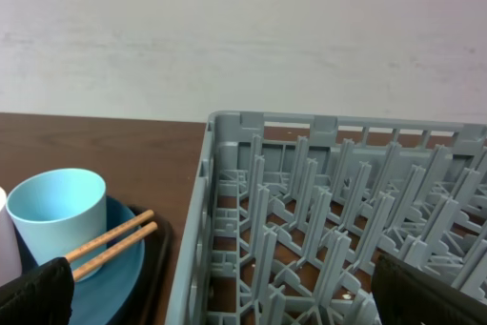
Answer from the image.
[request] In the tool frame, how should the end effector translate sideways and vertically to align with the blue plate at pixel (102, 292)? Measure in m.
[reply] Shift 0.102 m to the left and 0.142 m down.
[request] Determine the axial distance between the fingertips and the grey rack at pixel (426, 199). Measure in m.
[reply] 0.273 m from the fingertips.
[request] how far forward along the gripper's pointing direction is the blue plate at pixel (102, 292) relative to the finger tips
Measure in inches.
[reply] It's 5.2 in.
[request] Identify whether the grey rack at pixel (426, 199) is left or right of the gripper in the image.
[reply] right
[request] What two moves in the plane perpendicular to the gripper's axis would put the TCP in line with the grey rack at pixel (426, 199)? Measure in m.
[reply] The in-plane displacement from the gripper axis to the grey rack at pixel (426, 199) amounts to 0.269 m to the right and 0.127 m down.
